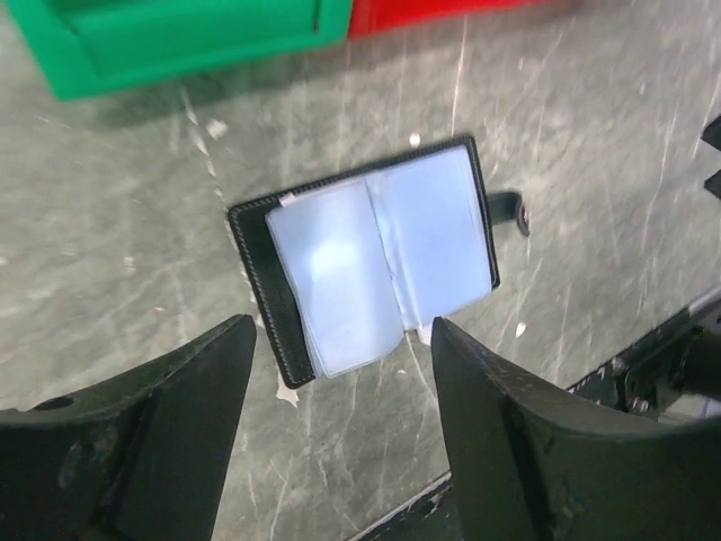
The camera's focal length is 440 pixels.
Of the spot at <468, 225> and the spot at <67, 70>, which one is farther from the camera? Answer in JSON.
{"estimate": "spot at <468, 225>"}
Measure how much further back the spot at <690, 375> is relative to the spot at <86, 106>. In cm, please. Answer in JSON.
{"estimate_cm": 21.9}
How far would I have to move to get from the spot at <67, 70> to the spot at <642, 148> in a straight line, in cm? Answer in JSON.
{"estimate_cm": 39.5}
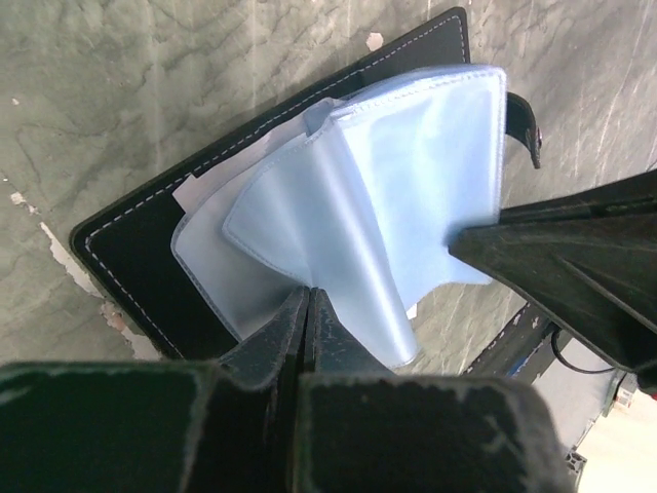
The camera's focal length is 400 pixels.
Of the spot at <148, 241> and the spot at <567, 40>, which one is farther from the camera? Answer in JSON.
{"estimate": "spot at <567, 40>"}
How far would I have to move to get from the spot at <372, 110> to the spot at <139, 141> in a straight line, in cm? Answer in JSON.
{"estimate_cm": 6.6}
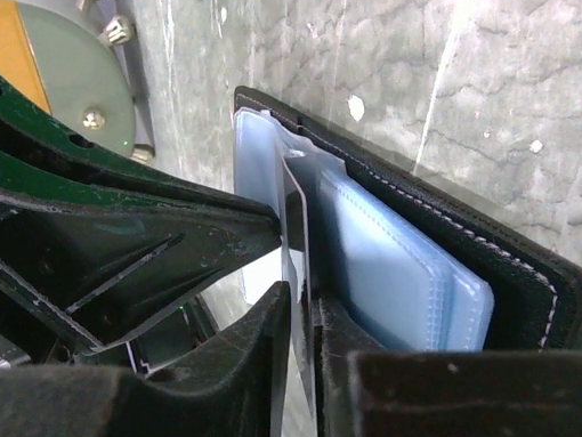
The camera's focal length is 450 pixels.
Of the spot at <510, 78> and the spot at <177, 59>, which one is farther from the camera? Answer in JSON.
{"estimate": "spot at <177, 59>"}
How far would I have to move to get from the spot at <444, 234> to the spot at <258, 370> in a straight line, in cm? Answer in JSON.
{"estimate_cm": 4.6}
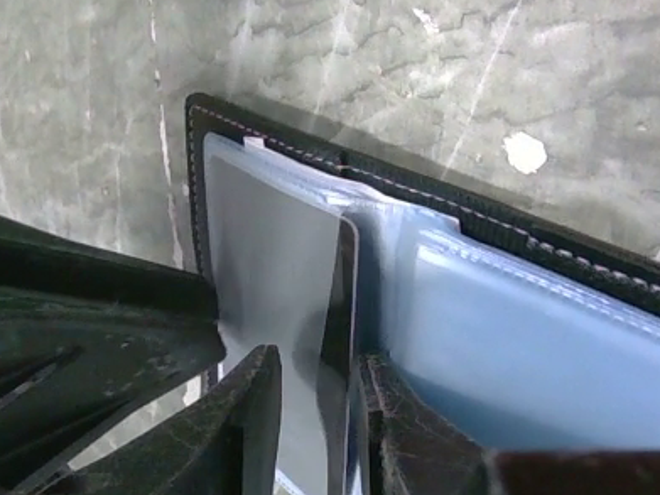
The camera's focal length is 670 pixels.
Of the spot at <419, 139> and the spot at <333, 443>, which one is farther from the camera? Answer in JSON.
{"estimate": "spot at <333, 443>"}
How far would I have to move to get from the spot at <333, 443> to the spot at <368, 151> in a straight line, in cm? Answer in JSON.
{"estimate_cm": 7.0}
